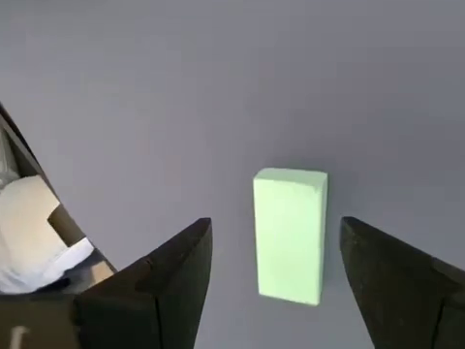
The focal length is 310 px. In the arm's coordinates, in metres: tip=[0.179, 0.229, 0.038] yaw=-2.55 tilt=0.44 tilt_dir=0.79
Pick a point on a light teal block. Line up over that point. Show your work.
Light teal block: pixel (289, 189)
Going straight down, the gripper lands at: (292, 201)
Error right in the picture ≈ -0.002 m
Error up in the picture ≈ 0.005 m
Picture right, in the arm's axes = (cos(yaw), sin(yaw)) = (cos(-2.55), sin(-2.55)) = (-0.830, -0.558)
Picture up, in the arm's axes = (-sin(yaw), cos(yaw)) = (0.558, -0.830)
Move = error right * picture right + error up * picture up = -0.002 * (-0.830, -0.558) + 0.005 * (0.558, -0.830) = (0.004, -0.003) m
Goal = tip + move = (0.179, 0.229) + (0.004, -0.003) = (0.183, 0.226) m
Length of the move = sqrt(0.004^2 + (-0.003)^2) = 0.005 m
Already lined up (within 0.02 m)? 0.005 < 0.02, so yes
